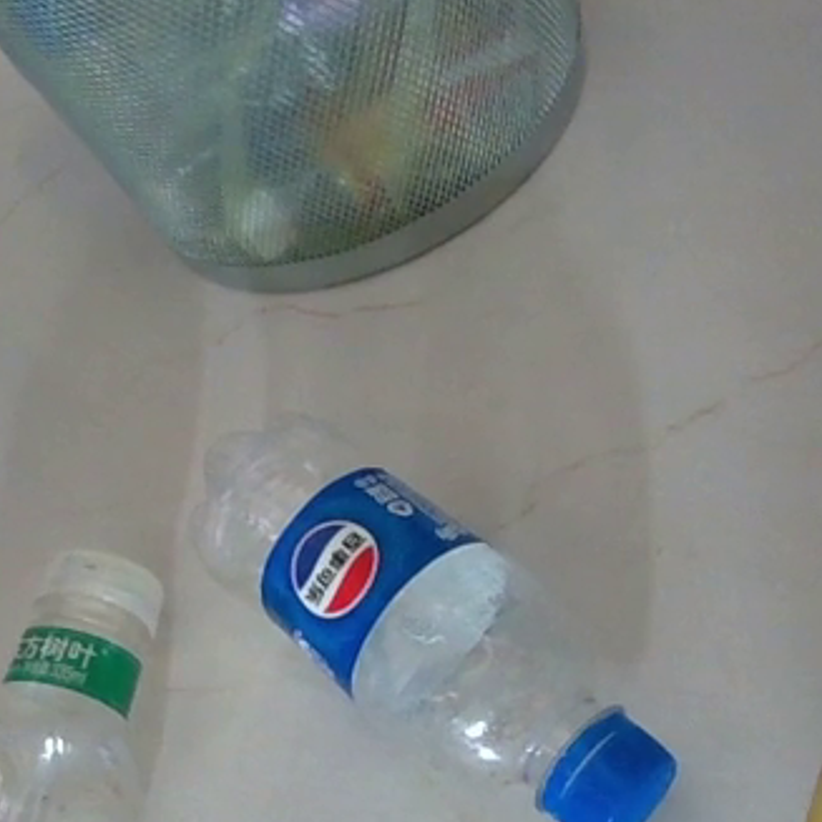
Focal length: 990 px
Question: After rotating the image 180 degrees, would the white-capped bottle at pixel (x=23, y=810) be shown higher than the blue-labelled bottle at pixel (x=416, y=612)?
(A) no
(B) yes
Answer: B

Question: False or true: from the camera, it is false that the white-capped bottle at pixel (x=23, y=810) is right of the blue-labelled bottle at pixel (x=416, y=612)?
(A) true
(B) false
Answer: A

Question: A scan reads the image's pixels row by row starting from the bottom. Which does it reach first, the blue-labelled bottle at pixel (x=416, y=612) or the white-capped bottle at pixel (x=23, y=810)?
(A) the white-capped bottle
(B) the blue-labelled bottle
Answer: A

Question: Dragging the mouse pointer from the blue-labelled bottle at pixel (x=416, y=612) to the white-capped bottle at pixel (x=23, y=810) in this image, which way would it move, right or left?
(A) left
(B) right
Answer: A

